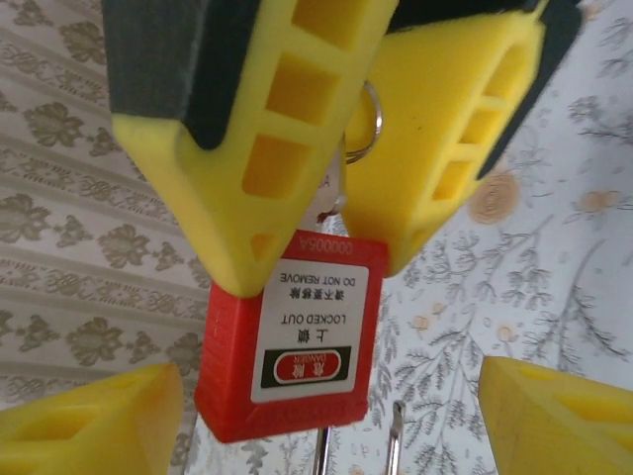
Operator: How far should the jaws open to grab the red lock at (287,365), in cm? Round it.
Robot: Roughly 4 centimetres.
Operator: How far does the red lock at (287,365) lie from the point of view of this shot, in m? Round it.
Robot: 0.08 metres, roughly.
